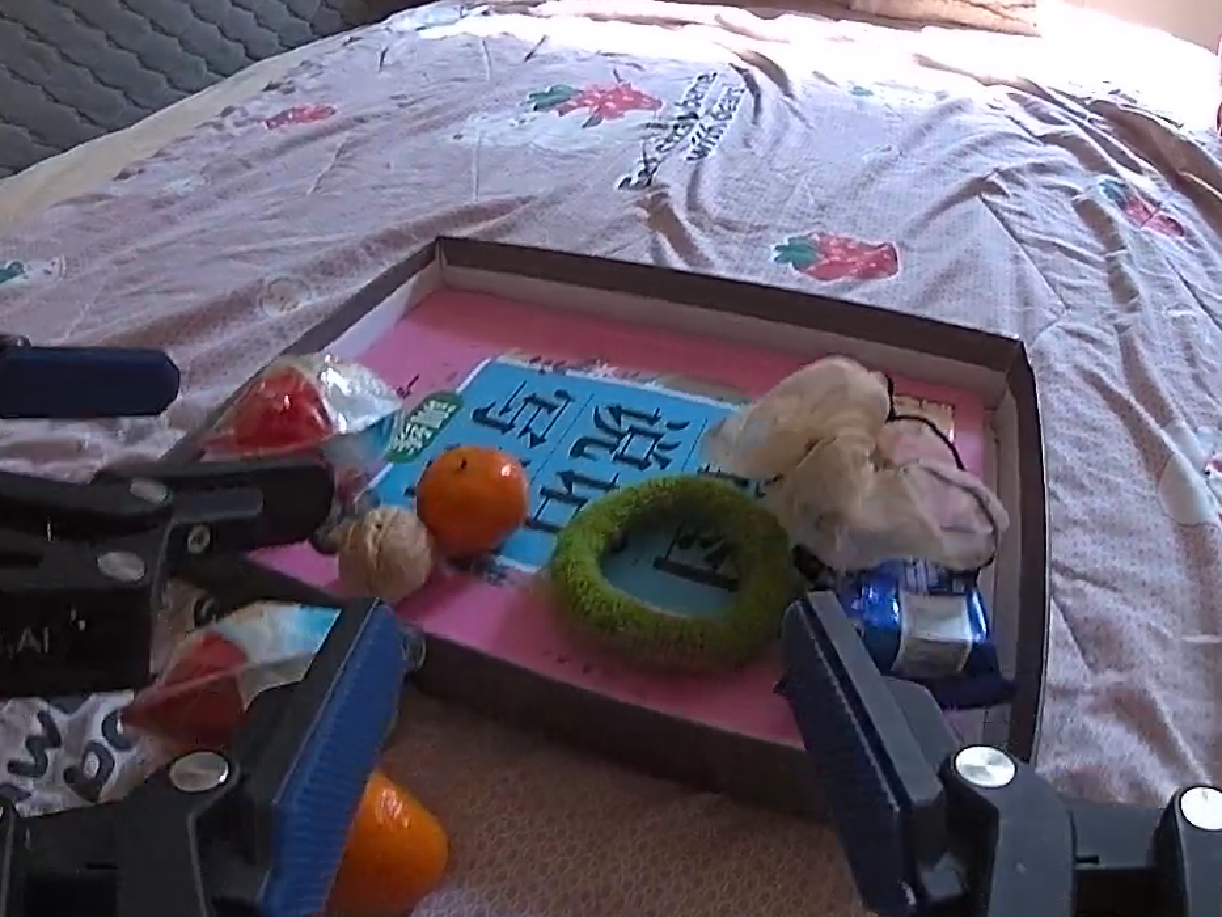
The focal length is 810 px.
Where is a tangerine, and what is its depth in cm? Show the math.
Location: (473, 499)
Edges: (445, 452), (503, 543)
Size in the image = √((503 - 445)² + (543 - 452)²) = 108 px
True size ≈ 3.5 cm
Depth = focal length × true size / size in the image = 810 × 3.5 / 108 = 26.2 cm
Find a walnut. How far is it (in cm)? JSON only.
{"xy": [385, 552], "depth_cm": 24.0}
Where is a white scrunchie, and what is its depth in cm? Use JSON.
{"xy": [853, 464], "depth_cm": 21.8}
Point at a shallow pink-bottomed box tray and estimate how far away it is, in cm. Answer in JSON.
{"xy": [1023, 431], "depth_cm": 29.2}
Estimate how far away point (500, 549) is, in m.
0.272
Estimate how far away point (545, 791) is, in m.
0.201
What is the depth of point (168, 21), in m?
0.785
